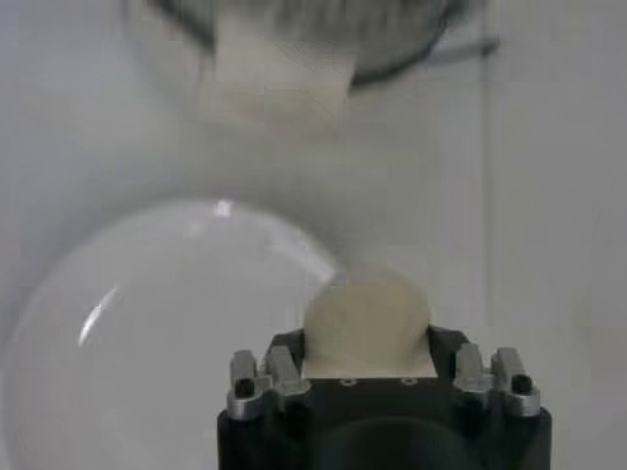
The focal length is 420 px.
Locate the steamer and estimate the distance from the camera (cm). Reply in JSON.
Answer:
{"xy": [309, 23], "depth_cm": 24.0}

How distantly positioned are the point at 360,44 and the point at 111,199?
0.876ft

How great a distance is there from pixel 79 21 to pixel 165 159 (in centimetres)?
14.2

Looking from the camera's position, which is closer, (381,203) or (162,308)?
(162,308)

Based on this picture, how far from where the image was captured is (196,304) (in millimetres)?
403

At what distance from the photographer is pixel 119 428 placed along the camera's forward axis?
0.376m

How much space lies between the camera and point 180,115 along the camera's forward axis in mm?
419

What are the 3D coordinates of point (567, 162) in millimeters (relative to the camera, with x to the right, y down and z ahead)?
(364, -104, 573)

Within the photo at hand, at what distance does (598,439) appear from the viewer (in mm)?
551

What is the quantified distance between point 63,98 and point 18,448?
0.290 m

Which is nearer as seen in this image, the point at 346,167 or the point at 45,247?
the point at 45,247

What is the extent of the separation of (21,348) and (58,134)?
181 millimetres

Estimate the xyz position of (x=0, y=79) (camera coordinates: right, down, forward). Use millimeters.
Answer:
(-262, -130, 378)

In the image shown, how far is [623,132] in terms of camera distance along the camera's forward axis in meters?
0.613

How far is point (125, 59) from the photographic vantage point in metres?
0.409

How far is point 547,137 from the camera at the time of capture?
565 millimetres

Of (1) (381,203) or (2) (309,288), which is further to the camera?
(1) (381,203)

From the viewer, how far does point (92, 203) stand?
0.389 meters

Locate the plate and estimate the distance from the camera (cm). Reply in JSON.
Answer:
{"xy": [153, 345], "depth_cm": 39.0}
